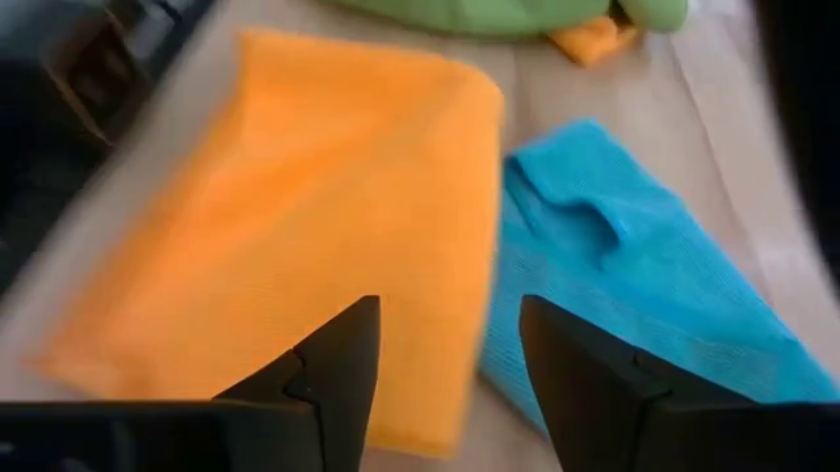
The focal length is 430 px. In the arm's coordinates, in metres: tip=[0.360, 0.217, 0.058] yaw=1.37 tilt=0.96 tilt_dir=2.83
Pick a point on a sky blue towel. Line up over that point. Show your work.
Sky blue towel: pixel (608, 249)
Going straight down, the gripper lands at: (426, 368)
Error right in the image ≈ 0.084 m
Error up in the image ≈ 0.058 m
Image right, in the arm's axes = (cos(yaw), sin(yaw)) = (cos(1.37), sin(1.37)) = (0.199, 0.980)
Image up, in the arm's axes = (-sin(yaw), cos(yaw)) = (-0.980, 0.199)
Move = error right * image right + error up * image up = 0.084 * (0.199, 0.980) + 0.058 * (-0.980, 0.199) = (-0.040, 0.094) m
New position = tip + move = (0.360, 0.217) + (-0.040, 0.094) = (0.320, 0.311) m
Length of the move = sqrt((-0.040)^2 + 0.094^2) = 0.102 m
Lined up to begin with (within 0.02 m)? 0.102 >= 0.02, so no
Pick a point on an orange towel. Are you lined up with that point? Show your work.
Orange towel: pixel (324, 207)
Going straight down, the gripper lands at: (426, 368)
Error right in the image ≈ -0.044 m
Error up in the image ≈ 0.066 m
Image right, in the arm's axes = (cos(yaw), sin(yaw)) = (cos(1.37), sin(1.37)) = (0.199, 0.980)
Image up, in the arm's axes = (-sin(yaw), cos(yaw)) = (-0.980, 0.199)
Move = error right * image right + error up * image up = -0.044 * (0.199, 0.980) + 0.066 * (-0.980, 0.199) = (-0.073, -0.030) m
New position = tip + move = (0.360, 0.217) + (-0.073, -0.030) = (0.287, 0.187) m
Length of the move = sqrt((-0.073)^2 + (-0.030)^2) = 0.079 m
Lined up (within 0.02 m)? 0.079 >= 0.02, so no
